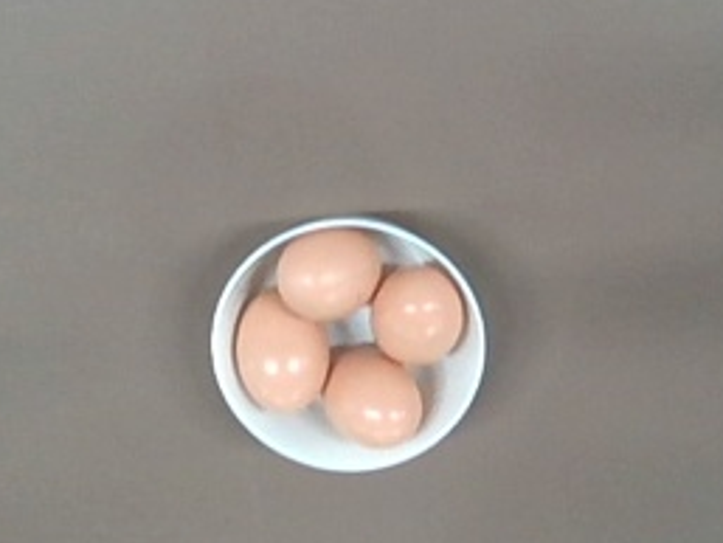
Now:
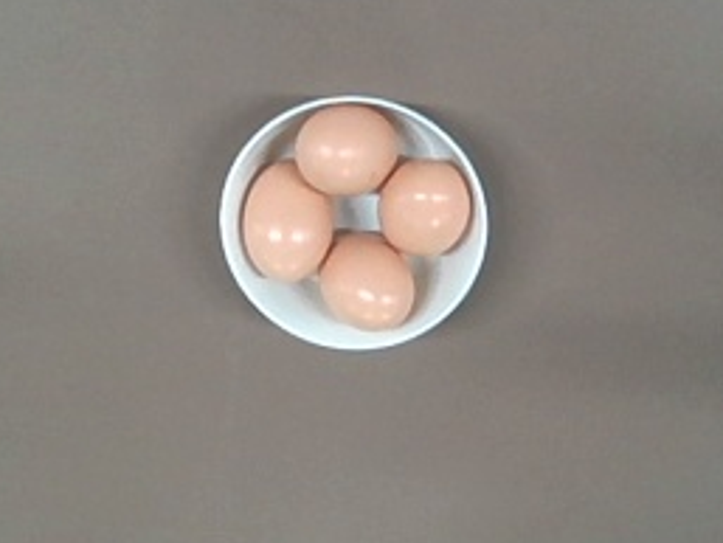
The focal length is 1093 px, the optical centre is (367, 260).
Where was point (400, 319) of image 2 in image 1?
[412, 431]
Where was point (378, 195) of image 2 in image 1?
[369, 308]
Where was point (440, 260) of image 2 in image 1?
[443, 362]
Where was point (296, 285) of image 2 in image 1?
[302, 412]
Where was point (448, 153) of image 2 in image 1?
[432, 258]
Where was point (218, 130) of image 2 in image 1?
[196, 272]
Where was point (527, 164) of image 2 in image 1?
[513, 251]
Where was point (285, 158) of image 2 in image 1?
[268, 288]
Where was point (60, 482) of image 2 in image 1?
out of view
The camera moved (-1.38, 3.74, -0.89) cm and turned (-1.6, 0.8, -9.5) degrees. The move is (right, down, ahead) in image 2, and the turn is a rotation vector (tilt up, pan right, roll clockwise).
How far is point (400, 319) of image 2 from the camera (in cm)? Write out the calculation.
Match in image 1: (412, 431)
Lens distortion: small
Corrected for the turn = (412, 431) rotated by (1.6, -0.8, 9.5) degrees = (370, 404)
Shift in y = 404 - 319 = 85 px
Pixels from centre = 404 - 260 = 144 px
Depth = (focal length * move down - pixels from centre * move ahead) / shift = (1093 * 3.74 - 144 * (-0.89)) / 85 = (4087.82 - (-128.16)) / 85 = 4215.98 / 85 = 49.6 cm
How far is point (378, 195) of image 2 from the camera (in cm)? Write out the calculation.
Match in image 1: (369, 308)
Lens distortion: small
Corrected for the turn = (369, 308) rotated by (1.6, -0.8, 9.5) degrees = (348, 276)
Shift in y = 276 - 195 = 81 px
Pixels from centre = 276 - 260 = 16 px
Depth = (focal length * move down - pixels from centre * move ahead) / shift = (1093 * 3.74 - 16 * (-0.89)) / 81 = (4087.82 - (-14.24)) / 81 = 4102.06 / 81 = 50.6 cm
